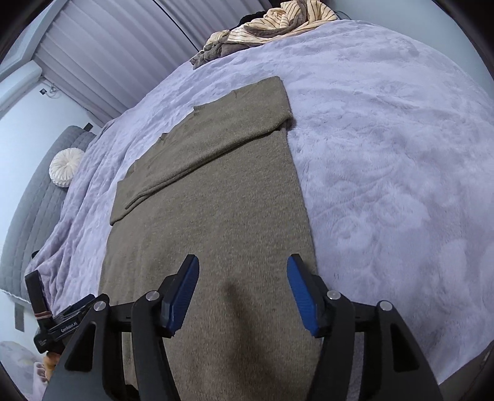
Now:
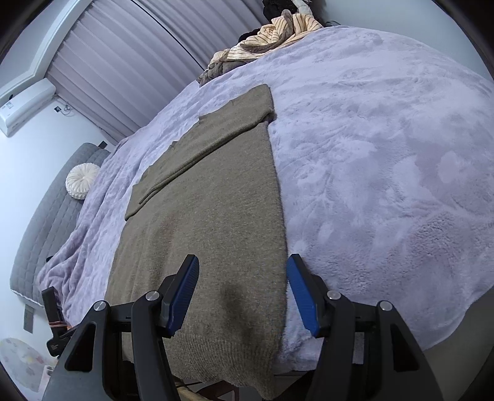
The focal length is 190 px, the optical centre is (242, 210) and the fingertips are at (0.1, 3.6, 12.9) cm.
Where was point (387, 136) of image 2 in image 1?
[441, 201]
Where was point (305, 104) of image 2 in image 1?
[335, 116]
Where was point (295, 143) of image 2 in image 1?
[331, 179]
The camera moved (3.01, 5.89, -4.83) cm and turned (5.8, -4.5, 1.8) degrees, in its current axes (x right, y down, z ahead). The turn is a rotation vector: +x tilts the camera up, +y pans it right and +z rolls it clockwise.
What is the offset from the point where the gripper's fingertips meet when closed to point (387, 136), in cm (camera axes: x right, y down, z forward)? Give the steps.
In image 1: (441, 201)
Lens distortion: too large to triangulate
Estimated depth ≈ 11.9 cm
Right of the camera ≈ 12.5 cm
Down from the camera ≈ -6.4 cm
Offset = (right, down, depth) - fingertips = (12.5, -6.4, 11.9) - (0.1, 3.6, 12.9) = (12.4, -10.0, -1.0) cm
Between the fingers? no
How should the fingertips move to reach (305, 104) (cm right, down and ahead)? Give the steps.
In image 1: (335, 116)
Lens distortion: too large to triangulate
Estimated depth ≈ 23.6 cm
Right of the camera ≈ 9.3 cm
Down from the camera ≈ -15.5 cm
Offset = (right, down, depth) - fingertips = (9.3, -15.5, 23.6) - (0.1, 3.6, 12.9) = (9.2, -19.1, 10.7) cm
Between the fingers? no
